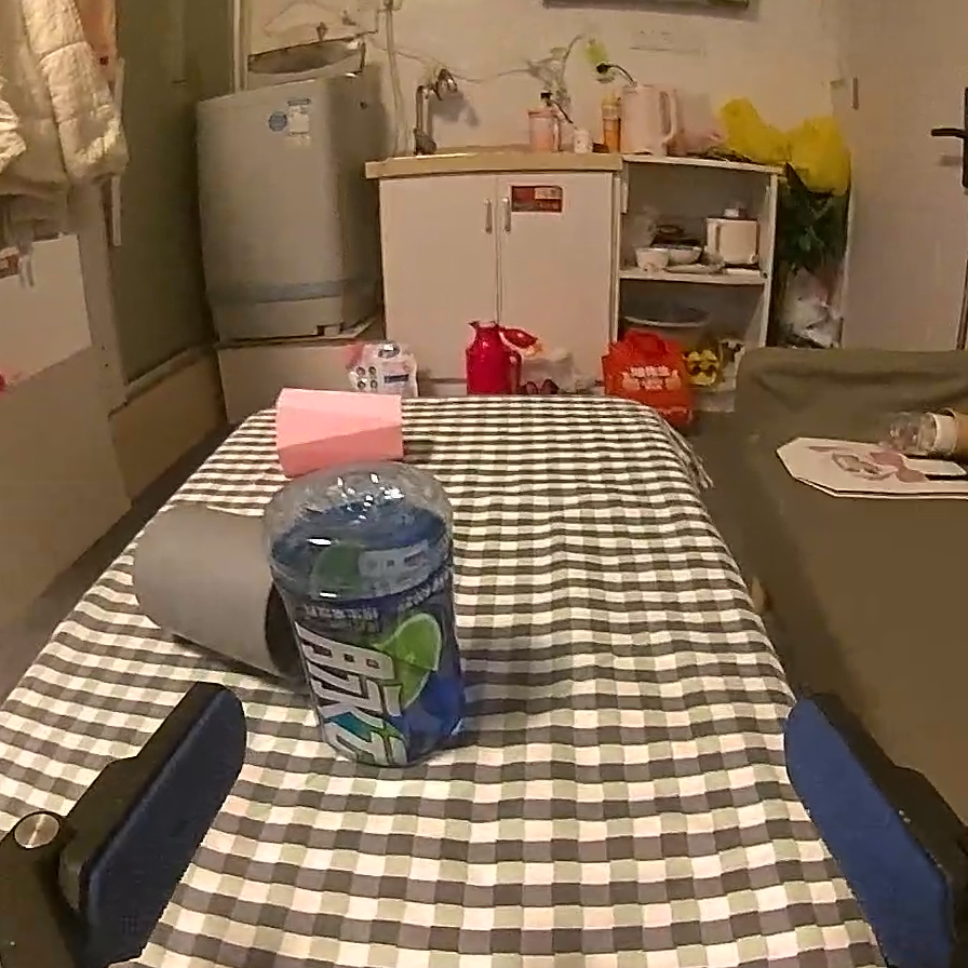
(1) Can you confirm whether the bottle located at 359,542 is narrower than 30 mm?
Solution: no
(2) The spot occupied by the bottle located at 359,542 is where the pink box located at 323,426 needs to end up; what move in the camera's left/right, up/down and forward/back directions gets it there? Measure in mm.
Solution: 89 mm to the right, 69 mm down, 252 mm back
